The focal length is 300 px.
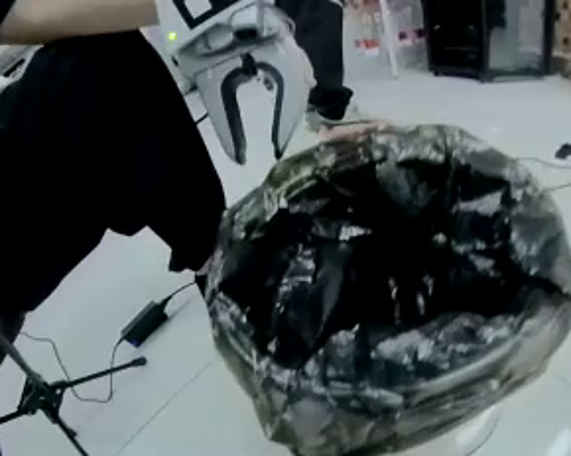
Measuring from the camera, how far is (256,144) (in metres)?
1.536

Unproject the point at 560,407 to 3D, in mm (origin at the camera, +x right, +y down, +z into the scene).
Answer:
(349, 222, 224)

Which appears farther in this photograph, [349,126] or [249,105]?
[249,105]

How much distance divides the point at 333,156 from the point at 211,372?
18.83 inches

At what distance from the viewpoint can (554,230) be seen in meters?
0.129

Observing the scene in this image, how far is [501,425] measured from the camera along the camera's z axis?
25.4cm

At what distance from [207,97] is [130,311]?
2.463ft

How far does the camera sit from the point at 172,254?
587 mm

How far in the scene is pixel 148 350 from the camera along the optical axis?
0.700 meters

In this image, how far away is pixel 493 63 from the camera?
1.222m

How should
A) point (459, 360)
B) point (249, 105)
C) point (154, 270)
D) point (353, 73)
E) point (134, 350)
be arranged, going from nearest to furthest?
point (459, 360) → point (134, 350) → point (154, 270) → point (353, 73) → point (249, 105)

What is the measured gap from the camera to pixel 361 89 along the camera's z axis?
5.603ft

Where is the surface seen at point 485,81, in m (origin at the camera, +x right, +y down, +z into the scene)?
(0.896, -0.802, 1.264)

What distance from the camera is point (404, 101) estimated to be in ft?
4.316

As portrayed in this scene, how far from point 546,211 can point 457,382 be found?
0.424ft

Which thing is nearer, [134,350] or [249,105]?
[134,350]

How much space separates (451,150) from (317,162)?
117mm

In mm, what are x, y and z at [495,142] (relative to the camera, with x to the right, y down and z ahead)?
(606, -307, 786)

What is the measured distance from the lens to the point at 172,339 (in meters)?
0.690

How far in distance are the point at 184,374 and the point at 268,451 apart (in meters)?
0.274

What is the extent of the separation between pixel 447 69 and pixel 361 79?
58.3 centimetres

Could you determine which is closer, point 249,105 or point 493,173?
point 493,173

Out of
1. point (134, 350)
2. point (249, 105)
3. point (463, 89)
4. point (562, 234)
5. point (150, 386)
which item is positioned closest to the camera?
point (562, 234)
